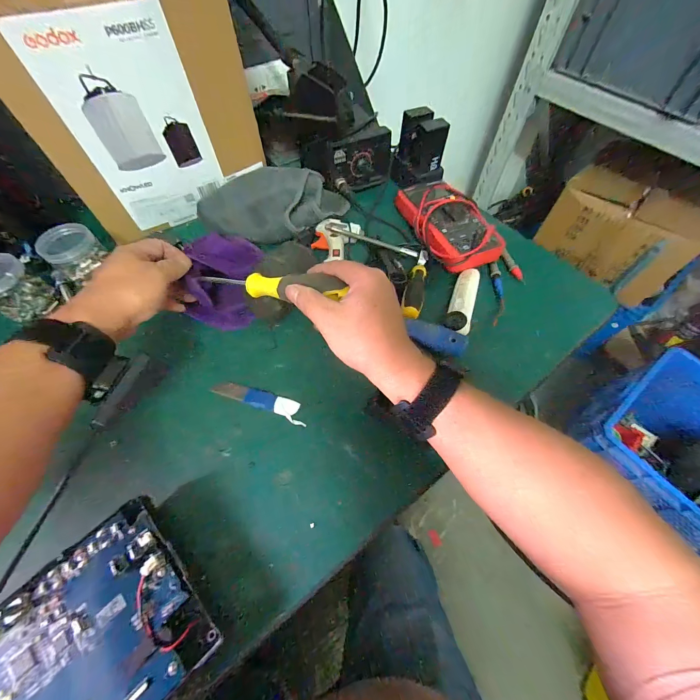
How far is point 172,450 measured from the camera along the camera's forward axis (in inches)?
12.66

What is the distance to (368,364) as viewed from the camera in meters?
0.234

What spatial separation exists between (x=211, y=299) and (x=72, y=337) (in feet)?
0.534

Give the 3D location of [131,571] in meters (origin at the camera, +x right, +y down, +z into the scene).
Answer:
(-0.177, 0.180, 0.248)

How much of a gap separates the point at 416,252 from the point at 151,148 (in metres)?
0.383

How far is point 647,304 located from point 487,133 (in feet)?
2.796

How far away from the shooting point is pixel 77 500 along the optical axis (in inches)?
11.50

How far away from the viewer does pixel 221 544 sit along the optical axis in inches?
11.18

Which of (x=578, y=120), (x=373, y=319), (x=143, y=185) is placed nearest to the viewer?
(x=373, y=319)

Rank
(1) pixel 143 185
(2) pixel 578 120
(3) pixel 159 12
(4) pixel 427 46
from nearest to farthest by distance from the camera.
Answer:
(3) pixel 159 12, (1) pixel 143 185, (4) pixel 427 46, (2) pixel 578 120

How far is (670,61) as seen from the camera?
791 mm

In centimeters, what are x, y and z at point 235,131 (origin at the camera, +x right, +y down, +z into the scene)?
(-16.8, -32.1, 44.9)

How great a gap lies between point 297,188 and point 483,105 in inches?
38.35

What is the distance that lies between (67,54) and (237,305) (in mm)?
297

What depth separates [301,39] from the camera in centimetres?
56.3

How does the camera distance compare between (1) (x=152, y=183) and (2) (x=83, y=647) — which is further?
(1) (x=152, y=183)

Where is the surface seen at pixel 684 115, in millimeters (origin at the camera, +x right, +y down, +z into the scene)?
(858, -603, 785)

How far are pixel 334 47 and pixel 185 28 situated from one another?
14.51 inches

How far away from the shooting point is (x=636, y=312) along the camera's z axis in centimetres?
111.4

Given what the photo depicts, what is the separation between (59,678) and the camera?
0.222 metres

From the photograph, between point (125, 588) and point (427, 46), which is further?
point (427, 46)

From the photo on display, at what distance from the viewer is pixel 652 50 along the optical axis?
832 millimetres

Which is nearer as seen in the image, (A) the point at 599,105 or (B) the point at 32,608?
(B) the point at 32,608
